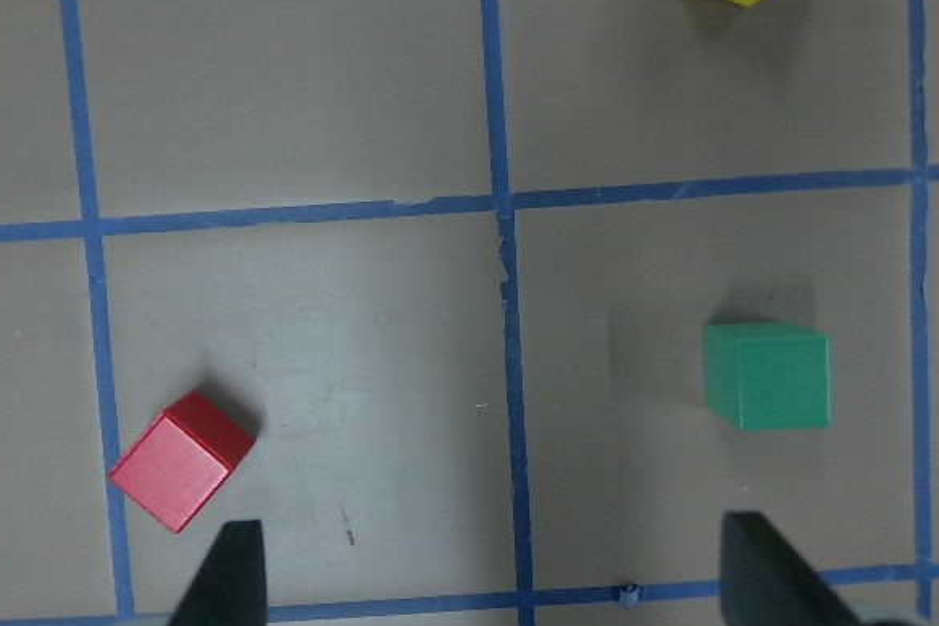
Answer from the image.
**Question:** Where is the red block seen at (192,447) left-right relative to the gripper fingers, and how far?
**Answer:** left by 139 mm

**Question:** How far forward until the jaws are level with the red block seen at (192,447)?
**Answer:** 227 mm

